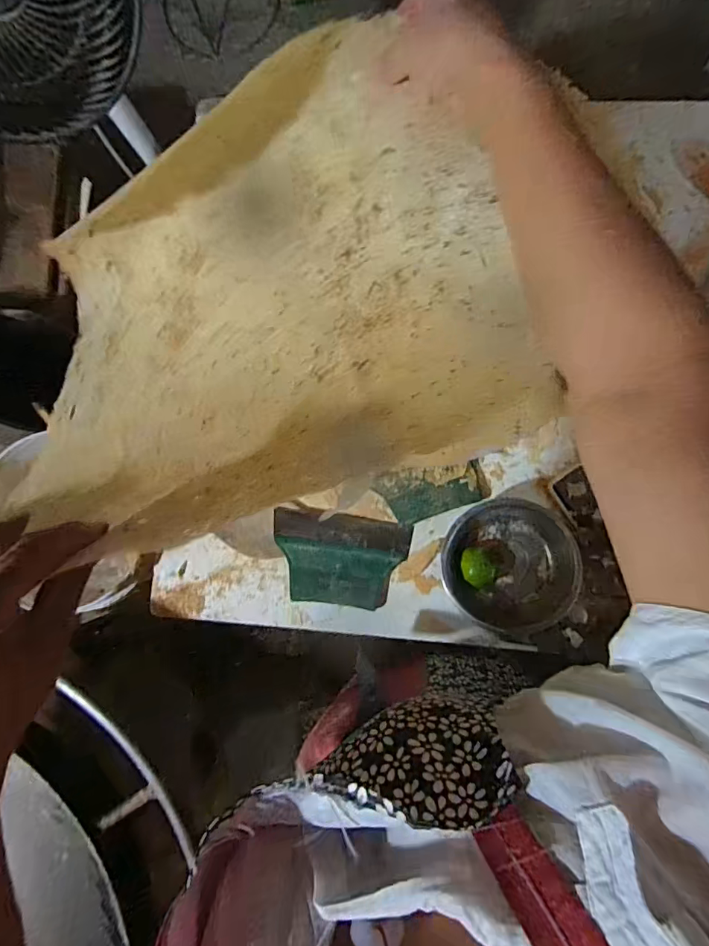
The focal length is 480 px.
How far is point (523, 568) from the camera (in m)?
0.608
